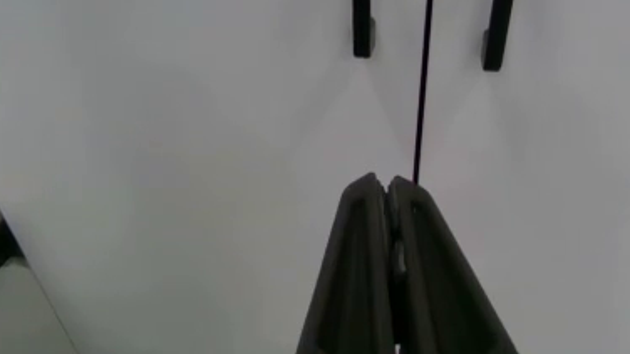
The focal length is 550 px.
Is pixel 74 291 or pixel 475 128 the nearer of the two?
pixel 475 128

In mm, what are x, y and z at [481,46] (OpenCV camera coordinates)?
(112, -87, 362)

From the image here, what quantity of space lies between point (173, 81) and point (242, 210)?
12.8 cm

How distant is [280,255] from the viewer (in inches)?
20.00

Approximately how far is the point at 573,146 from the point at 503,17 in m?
0.13

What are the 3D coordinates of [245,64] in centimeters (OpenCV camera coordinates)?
(-5.0, -8.0, 39.9)

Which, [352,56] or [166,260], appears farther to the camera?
[166,260]

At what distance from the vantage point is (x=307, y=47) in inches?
15.07

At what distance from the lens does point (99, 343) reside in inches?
25.66

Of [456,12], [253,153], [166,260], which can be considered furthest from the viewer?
[166,260]

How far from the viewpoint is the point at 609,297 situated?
47.4 centimetres

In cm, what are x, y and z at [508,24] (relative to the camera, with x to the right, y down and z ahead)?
(11.8, -9.3, 33.0)

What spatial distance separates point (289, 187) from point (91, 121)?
0.551 ft

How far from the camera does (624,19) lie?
0.34 m

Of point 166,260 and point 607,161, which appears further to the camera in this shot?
point 166,260

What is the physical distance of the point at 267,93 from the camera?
409 mm

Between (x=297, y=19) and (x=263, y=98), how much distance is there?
0.220 ft

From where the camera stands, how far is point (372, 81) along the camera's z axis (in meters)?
0.39

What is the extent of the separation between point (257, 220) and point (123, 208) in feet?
0.41

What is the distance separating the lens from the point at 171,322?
60.2cm

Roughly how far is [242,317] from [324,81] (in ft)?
0.96

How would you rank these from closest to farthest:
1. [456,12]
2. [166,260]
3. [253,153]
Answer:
[456,12] → [253,153] → [166,260]

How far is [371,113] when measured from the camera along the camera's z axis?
40.4 centimetres
